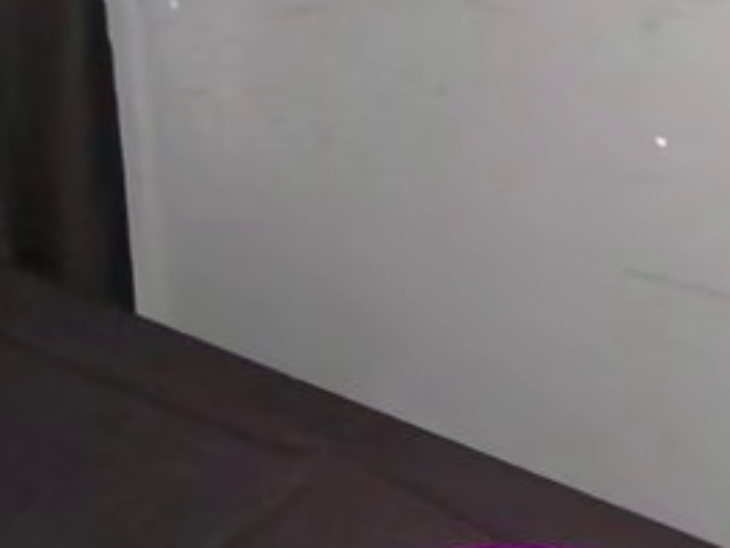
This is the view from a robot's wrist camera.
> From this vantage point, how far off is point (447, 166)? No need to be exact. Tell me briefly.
It's about 748 mm away.
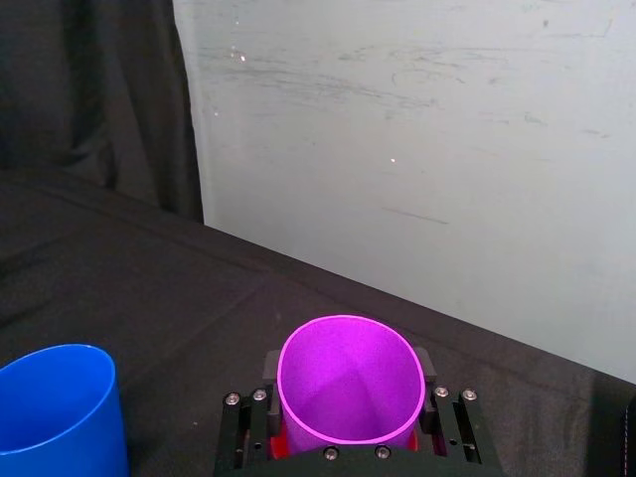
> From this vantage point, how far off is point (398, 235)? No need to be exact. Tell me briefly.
It's about 701 mm away.
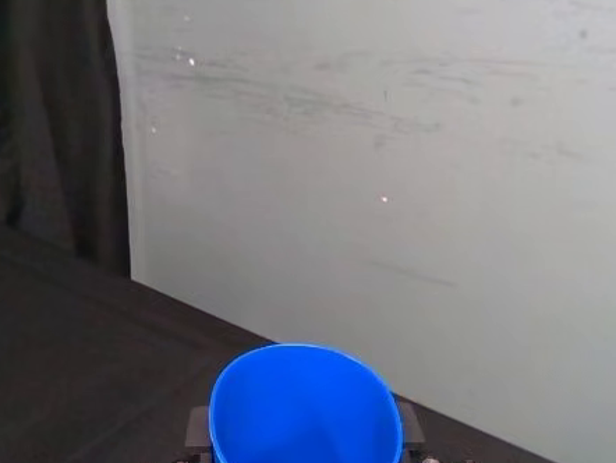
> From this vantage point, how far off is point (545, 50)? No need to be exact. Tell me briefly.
It's about 565 mm away.
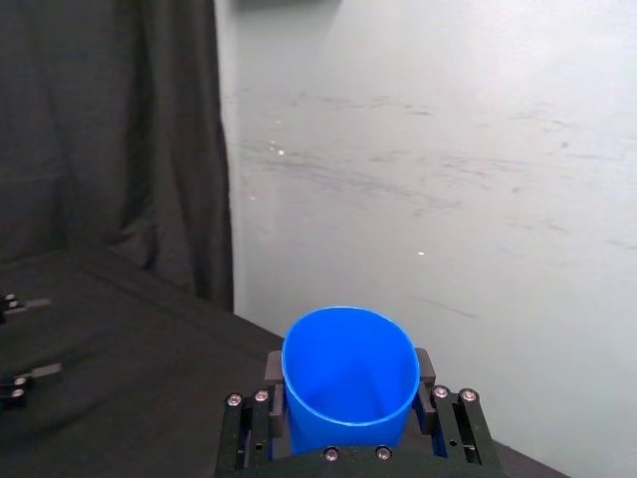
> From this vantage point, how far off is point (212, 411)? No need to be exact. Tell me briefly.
It's about 394 mm away.
